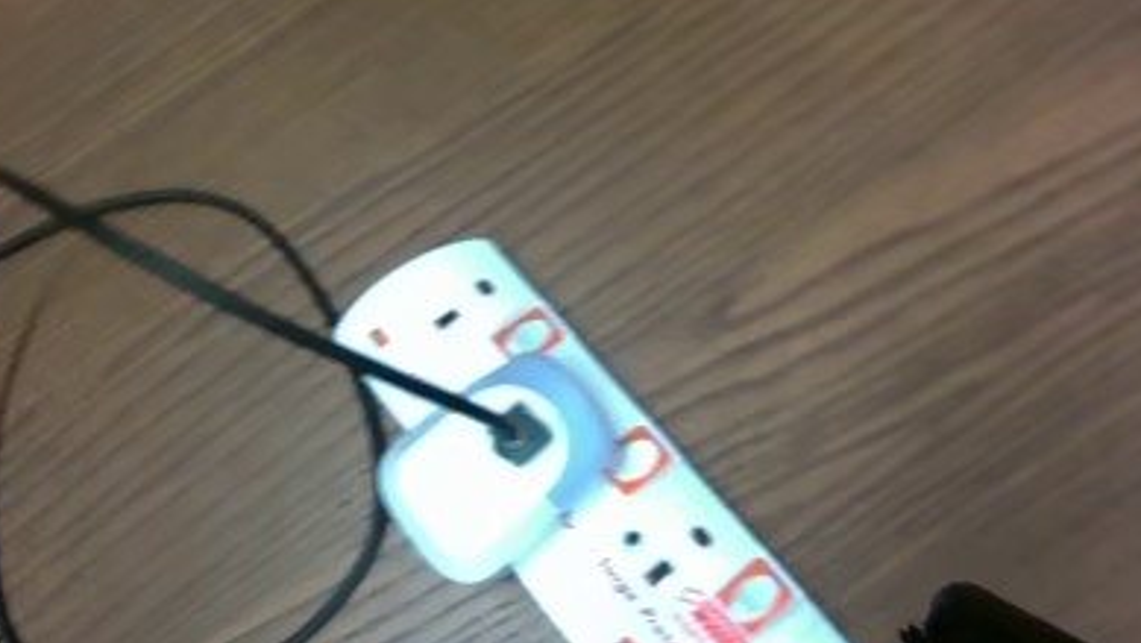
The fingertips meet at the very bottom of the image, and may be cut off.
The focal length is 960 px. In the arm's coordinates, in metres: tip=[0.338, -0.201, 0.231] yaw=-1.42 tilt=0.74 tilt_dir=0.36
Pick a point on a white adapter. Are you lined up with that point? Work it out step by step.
White adapter: at (670, 597)
Where the gripper would land, going straight down: (591, 588)
Gap right in the image: about 0.024 m
Gap up in the image: about -0.003 m
Image right, in the arm's axes = (cos(yaw), sin(yaw)) = (cos(-1.42), sin(-1.42)) = (0.150, -0.989)
Image up, in the arm's axes = (-sin(yaw), cos(yaw)) = (0.989, 0.150)
Move = gap right * image right + gap up * image up = 0.024 * (0.150, -0.989) + (-0.003) * (0.989, 0.150) = (0.001, -0.024) m
Target = tip + move = (0.338, -0.201) + (0.001, -0.024) = (0.339, -0.225) m
Distance to move = sqrt(0.001^2 + (-0.024)^2) = 0.024 m
Lined up (within 0.02 m)? 0.024 >= 0.02, so no
